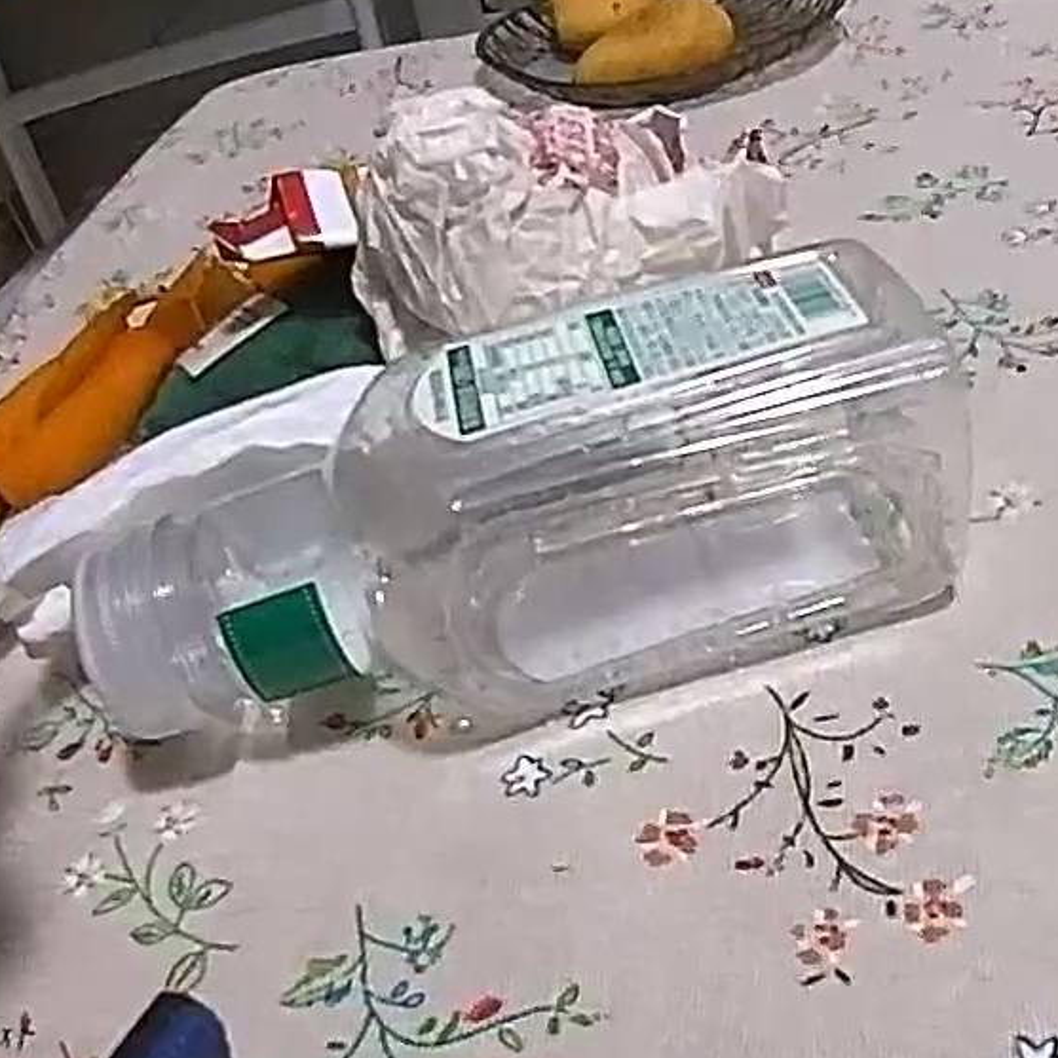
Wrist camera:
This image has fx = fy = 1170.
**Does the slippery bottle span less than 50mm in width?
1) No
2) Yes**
1

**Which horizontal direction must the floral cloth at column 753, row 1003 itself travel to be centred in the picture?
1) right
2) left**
2

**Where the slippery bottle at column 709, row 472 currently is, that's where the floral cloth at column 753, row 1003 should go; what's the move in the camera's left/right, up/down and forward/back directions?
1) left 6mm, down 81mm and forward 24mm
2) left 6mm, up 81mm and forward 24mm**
2

